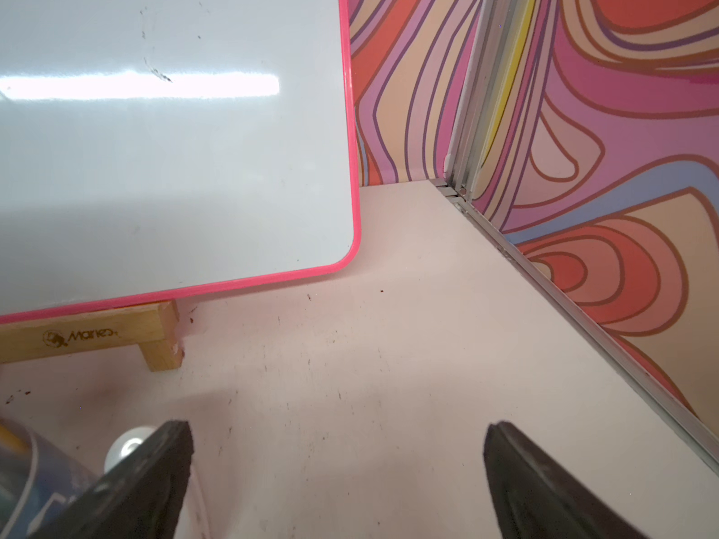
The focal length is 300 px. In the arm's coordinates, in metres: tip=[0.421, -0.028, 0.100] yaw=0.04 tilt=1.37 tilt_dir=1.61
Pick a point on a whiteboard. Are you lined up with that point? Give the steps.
Whiteboard: at (139, 135)
Where the gripper would land if lowered vertically: (344, 529)
Error right in the picture ≈ -0.124 m
Error up in the picture ≈ 0.135 m
Picture right, in the arm's axes = (cos(yaw), sin(yaw)) = (cos(0.04), sin(0.04)) = (0.999, 0.040)
Picture up, in the arm's axes = (-sin(yaw), cos(yaw)) = (-0.040, 0.999)
Move = error right × picture right + error up × picture up = -0.124 × (0.999, 0.040) + 0.135 × (-0.040, 0.999) = (-0.129, 0.130) m
New position = tip + move = (0.421, -0.028) + (-0.129, 0.130) = (0.292, 0.102) m
Distance to move = √((-0.129)² + 0.130²) = 0.183 m
Lined up (within 0.02 m)? 0.183 ≥ 0.02, so no
